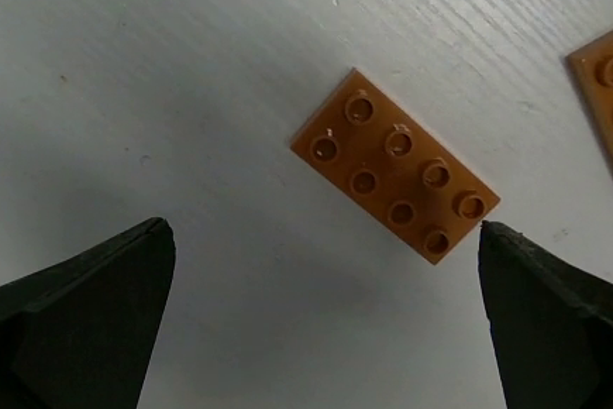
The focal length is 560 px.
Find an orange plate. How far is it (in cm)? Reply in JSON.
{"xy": [361, 143], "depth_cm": 17.3}
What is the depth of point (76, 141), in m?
0.175
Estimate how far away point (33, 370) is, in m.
0.084
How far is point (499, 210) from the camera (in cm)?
19.1
